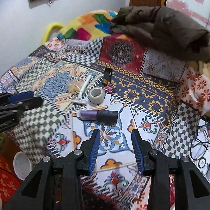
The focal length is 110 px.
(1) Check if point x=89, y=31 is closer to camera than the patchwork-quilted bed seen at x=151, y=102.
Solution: no
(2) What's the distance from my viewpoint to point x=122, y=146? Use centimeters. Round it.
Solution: Around 20 cm.
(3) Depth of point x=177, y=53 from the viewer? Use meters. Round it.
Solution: Roughly 0.26 m.
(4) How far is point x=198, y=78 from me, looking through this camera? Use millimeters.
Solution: About 251 mm.
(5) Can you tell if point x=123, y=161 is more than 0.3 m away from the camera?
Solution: no
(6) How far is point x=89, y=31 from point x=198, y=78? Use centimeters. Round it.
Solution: Around 63 cm, point to point.
